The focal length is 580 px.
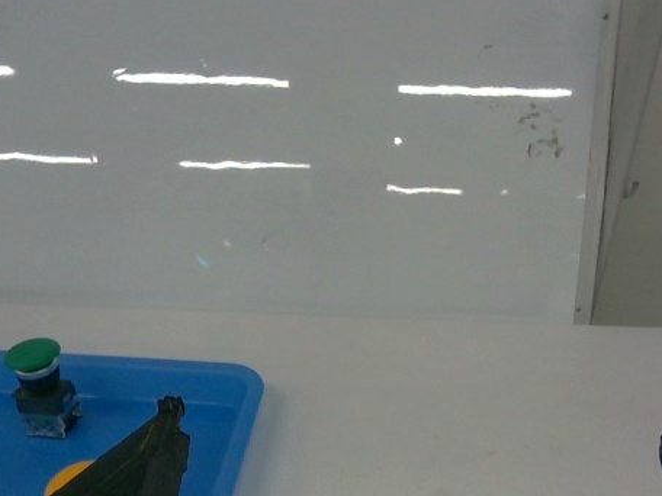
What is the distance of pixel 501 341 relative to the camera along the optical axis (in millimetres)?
604

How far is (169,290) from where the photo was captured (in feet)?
2.247

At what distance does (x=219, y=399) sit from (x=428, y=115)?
362 millimetres

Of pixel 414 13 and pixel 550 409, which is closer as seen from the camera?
pixel 550 409

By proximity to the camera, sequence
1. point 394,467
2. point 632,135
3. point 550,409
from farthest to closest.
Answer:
1. point 632,135
2. point 550,409
3. point 394,467

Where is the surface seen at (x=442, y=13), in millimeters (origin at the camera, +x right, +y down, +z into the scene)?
(114, -239, 614)

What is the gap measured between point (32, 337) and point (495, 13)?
0.580 meters

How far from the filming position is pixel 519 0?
608 millimetres

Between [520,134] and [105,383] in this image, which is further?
[520,134]

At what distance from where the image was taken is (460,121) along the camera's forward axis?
632mm

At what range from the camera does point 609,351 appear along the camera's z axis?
1.921ft

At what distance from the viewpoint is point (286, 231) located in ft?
2.172

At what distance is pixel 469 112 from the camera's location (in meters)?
0.630

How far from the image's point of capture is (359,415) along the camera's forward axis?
498 millimetres

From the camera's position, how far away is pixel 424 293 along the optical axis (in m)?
0.664

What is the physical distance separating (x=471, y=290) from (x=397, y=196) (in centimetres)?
13.7

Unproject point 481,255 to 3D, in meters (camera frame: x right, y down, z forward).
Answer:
(0.169, 0.010, 0.653)

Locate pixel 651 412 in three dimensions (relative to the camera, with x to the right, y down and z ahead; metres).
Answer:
(0.290, 0.149, 0.499)

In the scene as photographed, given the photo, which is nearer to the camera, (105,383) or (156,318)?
(105,383)

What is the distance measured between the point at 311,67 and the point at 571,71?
274 mm

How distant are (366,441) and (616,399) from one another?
0.242 metres

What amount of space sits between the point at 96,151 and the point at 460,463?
19.64 inches

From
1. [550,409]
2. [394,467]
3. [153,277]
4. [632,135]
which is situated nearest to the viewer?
[394,467]
